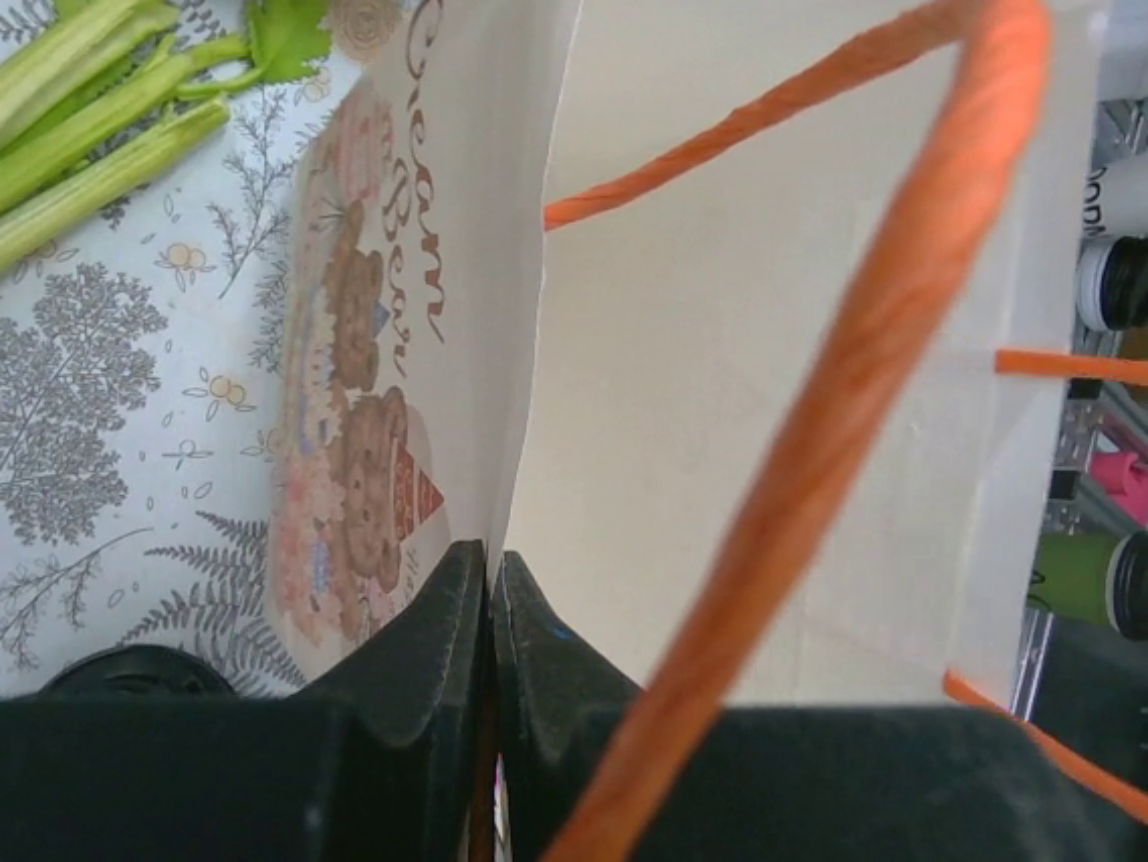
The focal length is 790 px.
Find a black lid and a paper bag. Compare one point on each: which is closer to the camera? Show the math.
Black lid: pixel (1136, 564), depth ≈ 63.6 cm
Paper bag: pixel (418, 190), depth ≈ 17.3 cm
Comparison: 17.3 < 63.6
Closer: paper bag
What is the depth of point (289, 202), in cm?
37.6
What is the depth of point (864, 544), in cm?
25.9
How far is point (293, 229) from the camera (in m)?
0.38
